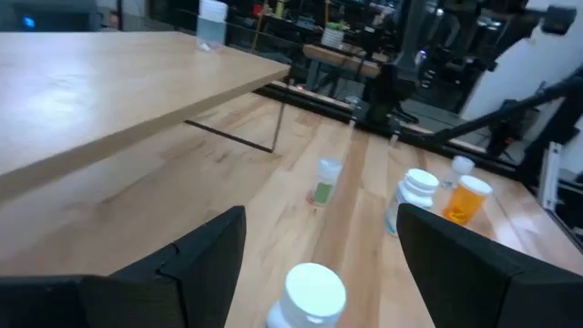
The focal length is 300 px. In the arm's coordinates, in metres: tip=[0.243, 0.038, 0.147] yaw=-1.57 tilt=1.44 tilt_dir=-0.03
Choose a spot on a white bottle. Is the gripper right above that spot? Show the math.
White bottle: at (417, 185)
Going straight down, the gripper lands: below the picture
Offset right in the picture: about 0.164 m
Offset up in the picture: about 0.220 m
Picture right, in the arm's axes = (cos(yaw), sin(yaw)) = (cos(-1.57), sin(-1.57)) = (0.001, -1.000)
Picture up, in the arm's axes = (-sin(yaw), cos(yaw)) = (1.000, 0.001)
Move = offset right * picture right + offset up * picture up = 0.164 * (0.001, -1.000) + 0.220 * (1.000, 0.001) = (0.220, -0.164) m
Target = tip + move = (0.243, 0.038) + (0.220, -0.164) = (0.463, -0.126) m
Length of the move = sqrt(0.220^2 + (-0.164)^2) = 0.274 m
Lined up (within 0.02 m)? 0.274 >= 0.02, so no
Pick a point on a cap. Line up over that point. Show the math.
Cap: at (472, 183)
Going straight down, the gripper lands: below the picture
Offset right in the picture: about 0.281 m
Offset up in the picture: about 0.285 m
Picture right, in the arm's axes = (cos(yaw), sin(yaw)) = (cos(-1.57), sin(-1.57)) = (0.001, -1.000)
Picture up, in the arm's axes = (-sin(yaw), cos(yaw)) = (1.000, 0.001)
Move = offset right * picture right + offset up * picture up = 0.281 * (0.001, -1.000) + 0.285 * (1.000, 0.001) = (0.285, -0.281) m
Target = tip + move = (0.243, 0.038) + (0.285, -0.281) = (0.528, -0.243) m
Length of the move = sqrt(0.285^2 + (-0.281)^2) = 0.400 m
Lined up before the move (within 0.02 m)? 0.400 >= 0.02, so no
